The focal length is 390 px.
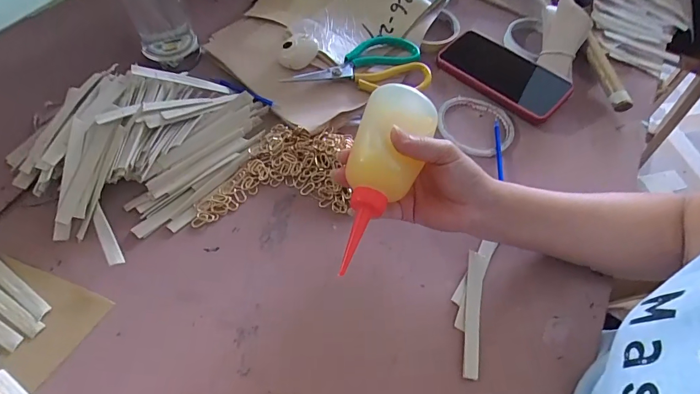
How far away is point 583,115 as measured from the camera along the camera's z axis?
20.19 inches

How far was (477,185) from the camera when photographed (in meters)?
0.344

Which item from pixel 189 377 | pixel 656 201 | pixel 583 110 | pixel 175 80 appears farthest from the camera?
pixel 583 110

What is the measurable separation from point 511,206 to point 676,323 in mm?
140

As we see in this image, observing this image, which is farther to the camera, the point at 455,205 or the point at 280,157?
the point at 280,157

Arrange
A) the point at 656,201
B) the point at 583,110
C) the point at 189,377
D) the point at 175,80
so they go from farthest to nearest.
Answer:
the point at 583,110 → the point at 175,80 → the point at 656,201 → the point at 189,377

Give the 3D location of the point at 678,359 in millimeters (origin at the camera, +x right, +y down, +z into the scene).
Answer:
(196, 97, 233)

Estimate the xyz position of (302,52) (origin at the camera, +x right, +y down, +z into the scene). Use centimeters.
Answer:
(-5.9, -18.3, 49.2)

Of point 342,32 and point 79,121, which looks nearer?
point 79,121

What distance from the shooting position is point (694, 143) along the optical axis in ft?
4.442

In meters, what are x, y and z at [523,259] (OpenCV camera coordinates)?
(0.175, 0.063, 0.393)

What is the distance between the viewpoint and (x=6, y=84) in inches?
16.69

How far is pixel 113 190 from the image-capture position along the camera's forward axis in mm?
400

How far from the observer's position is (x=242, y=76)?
48.6cm

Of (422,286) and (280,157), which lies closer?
(422,286)

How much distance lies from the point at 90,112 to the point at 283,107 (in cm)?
19.6

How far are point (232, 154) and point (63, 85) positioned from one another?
0.722 feet

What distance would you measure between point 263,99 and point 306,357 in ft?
0.967

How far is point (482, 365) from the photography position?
0.343 metres

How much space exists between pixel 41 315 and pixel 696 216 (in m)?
0.589

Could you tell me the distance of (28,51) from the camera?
1.385 ft

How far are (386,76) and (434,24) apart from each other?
0.124 metres

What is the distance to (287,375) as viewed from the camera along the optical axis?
33.0 cm
